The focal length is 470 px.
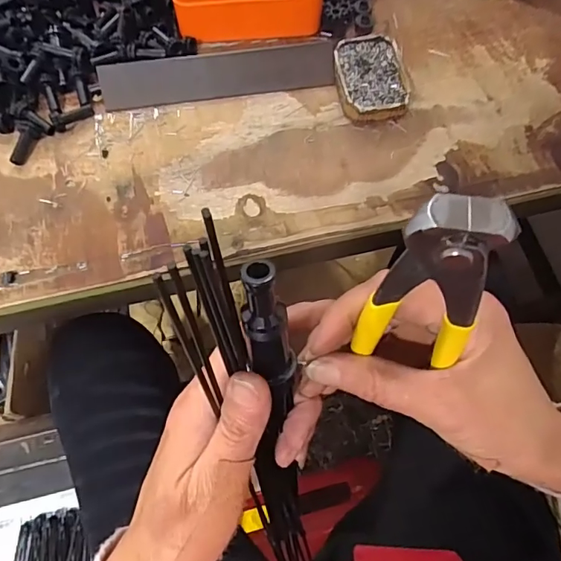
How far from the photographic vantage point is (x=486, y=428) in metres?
0.210

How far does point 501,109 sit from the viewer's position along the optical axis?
1.446 ft

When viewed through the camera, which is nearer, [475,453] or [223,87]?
[475,453]

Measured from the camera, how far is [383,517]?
458mm

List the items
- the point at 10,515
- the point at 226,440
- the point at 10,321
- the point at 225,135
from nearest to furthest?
the point at 226,440 → the point at 10,321 → the point at 225,135 → the point at 10,515

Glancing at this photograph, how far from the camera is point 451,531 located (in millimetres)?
416

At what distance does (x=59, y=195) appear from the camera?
40.9 cm

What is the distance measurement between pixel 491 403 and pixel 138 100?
396mm

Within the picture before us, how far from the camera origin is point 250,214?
1.328ft

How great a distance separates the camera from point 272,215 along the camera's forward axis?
40.6 centimetres

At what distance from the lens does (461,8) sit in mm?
489

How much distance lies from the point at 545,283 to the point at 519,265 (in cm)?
8.6

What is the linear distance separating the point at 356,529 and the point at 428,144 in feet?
1.232

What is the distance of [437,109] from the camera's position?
444 millimetres

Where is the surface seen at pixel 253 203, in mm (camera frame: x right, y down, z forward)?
(-23, -66, 409)

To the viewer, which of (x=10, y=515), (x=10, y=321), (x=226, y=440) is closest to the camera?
(x=226, y=440)

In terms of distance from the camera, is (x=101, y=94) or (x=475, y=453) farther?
(x=101, y=94)

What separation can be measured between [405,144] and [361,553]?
37.7 cm

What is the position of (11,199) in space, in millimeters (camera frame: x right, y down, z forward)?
(-231, -69, 407)

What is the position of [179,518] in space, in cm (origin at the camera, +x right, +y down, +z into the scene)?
(-4.4, 10.3, 20.6)

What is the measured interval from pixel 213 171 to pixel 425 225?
12.38 inches

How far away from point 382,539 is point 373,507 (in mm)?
31

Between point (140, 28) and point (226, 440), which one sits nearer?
point (226, 440)
